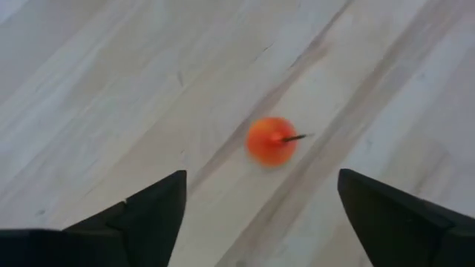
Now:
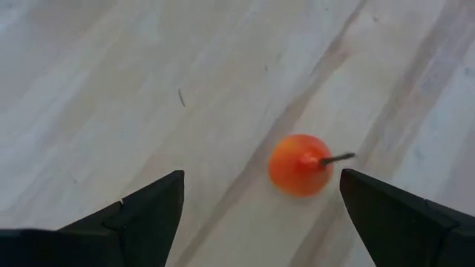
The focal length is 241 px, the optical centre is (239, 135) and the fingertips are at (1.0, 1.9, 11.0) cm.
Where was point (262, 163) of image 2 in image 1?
[243, 136]
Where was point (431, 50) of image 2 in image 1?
[396, 55]
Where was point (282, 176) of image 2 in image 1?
[255, 149]
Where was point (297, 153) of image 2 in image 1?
[268, 132]
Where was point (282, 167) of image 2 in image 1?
[255, 142]
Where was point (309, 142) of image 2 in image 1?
[279, 124]
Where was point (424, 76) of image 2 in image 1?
[386, 77]
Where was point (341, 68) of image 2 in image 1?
[318, 63]
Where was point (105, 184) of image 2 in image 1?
[115, 143]
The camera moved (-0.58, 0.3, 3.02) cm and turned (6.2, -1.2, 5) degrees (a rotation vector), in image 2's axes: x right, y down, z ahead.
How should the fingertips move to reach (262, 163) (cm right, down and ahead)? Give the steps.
Match in image 1: (243, 136)
Lens distortion: small
Without the rotation = (243, 136) rotated by (-6.2, 1.2, -5) degrees = (249, 162)
Disparity in x = 249 - 262 = -13 px
Pixels from centre = 249 - 239 = 10 px
Depth = (focal length * move right - pixels from centre * move ahead) / disparity = (241 * (-0.58) - 10 * 3.02) / (-13) = (-139.78 - 30.2) / (-13) = -169.98 / (-13) = 13.1 cm
Right of the camera = (x - centre x) * depth / focal length = (262 - 239) * 13.1 / 241 = 1.3 cm
Down from the camera = (y - centre y) * depth / focal length = (163 - 135) * 13.1 / 241 = 1.5 cm
Offset = (right, down, depth) - fingertips = (1.3, 1.5, 13.1) - (1.0, 1.9, 11.0) = (0.3, -0.4, 2.1) cm
Between the fingers? no
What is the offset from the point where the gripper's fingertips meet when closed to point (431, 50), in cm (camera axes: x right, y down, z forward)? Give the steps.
Match in image 1: (396, 55)
Lens distortion: small
Without the rotation = (396, 55) rotated by (-6.2, 1.2, -5) degrees = (392, 69)
Disparity in x = 392 - 431 = -39 px
Pixels from centre = 392 - 239 = 153 px
Depth = (focal length * move right - pixels from centre * move ahead) / disparity = (241 * (-0.58) - 153 * 3.02) / (-39) = (-139.78 - 462.06) / (-39) = -601.84 / (-39) = 15.4 cm
Right of the camera ≈ 12.5 cm
Down from the camera ≈ -5.5 cm
Offset = (right, down, depth) - fingertips = (12.5, -5.5, 15.4) - (1.0, 1.9, 11.0) = (11.5, -7.4, 4.4) cm
Between the fingers? no
